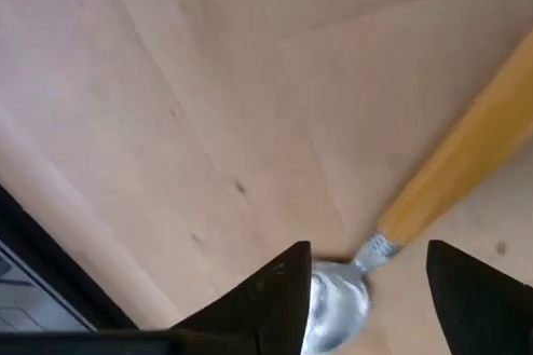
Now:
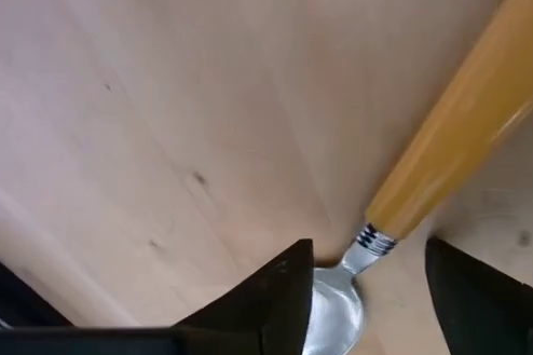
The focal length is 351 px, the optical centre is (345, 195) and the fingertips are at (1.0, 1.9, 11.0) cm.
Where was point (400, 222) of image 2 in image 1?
[406, 230]
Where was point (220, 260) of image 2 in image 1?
[251, 253]
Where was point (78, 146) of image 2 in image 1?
[142, 158]
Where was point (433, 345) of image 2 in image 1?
[432, 337]
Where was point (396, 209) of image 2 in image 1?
[402, 219]
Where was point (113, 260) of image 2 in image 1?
[159, 250]
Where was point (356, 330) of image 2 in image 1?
[362, 319]
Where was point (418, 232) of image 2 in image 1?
[421, 239]
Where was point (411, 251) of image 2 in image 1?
[412, 255]
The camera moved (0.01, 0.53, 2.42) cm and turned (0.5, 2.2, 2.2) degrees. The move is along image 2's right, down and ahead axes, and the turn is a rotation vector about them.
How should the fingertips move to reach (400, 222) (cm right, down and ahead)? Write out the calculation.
Same point in image 1: (406, 230)
Lens distortion: small
With the camera's turn undone = (406, 230) rotated by (-0.5, -2.2, -2.2) degrees = (394, 231)
Disparity in y = 231 - 222 = 9 px, too small to triangulate
Depth by eye ≈ 9.2 cm
Right of the camera = (x - centre x) × depth / focal length = (400 - 345) × 9.2 / 351 = 1.4 cm
Down from the camera = (y - centre y) × depth / focal length = (222 - 195) × 9.2 / 351 = 0.7 cm
From the fingertips = (right, down, depth) - fingertips = (1.4, 0.7, 9.2) - (1.0, 1.9, 11.0) = (0.4, -1.2, -1.8) cm
Between the fingers? maybe
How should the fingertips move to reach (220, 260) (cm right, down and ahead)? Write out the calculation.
Same point in image 1: (251, 253)
Lens distortion: small
With the camera's turn undone = (251, 253) rotated by (-0.5, -2.2, -2.2) degrees = (239, 261)
Disparity in x = 239 - 220 = 19 px
Pixels from centre = 239 - 345 = -106 px
Depth = (focal length × move right - pixels from centre × move ahead) / disparity = (351 × 0.01 - (-106) × 2.42) / 19 = (3.51 - (-256.52)) / 19 = 260.03 / 19 = 13.7 cm
Right of the camera = (x - centre x) × depth / focal length = (220 - 345) × 13.7 / 351 = -4.9 cm
Down from the camera = (y - centre y) × depth / focal length = (260 - 195) × 13.7 / 351 = 2.5 cm
From the fingertips = (right, down, depth) - fingertips = (-4.9, 2.5, 13.7) - (1.0, 1.9, 11.0) = (-5.9, 0.6, 2.7) cm
Between the fingers? no
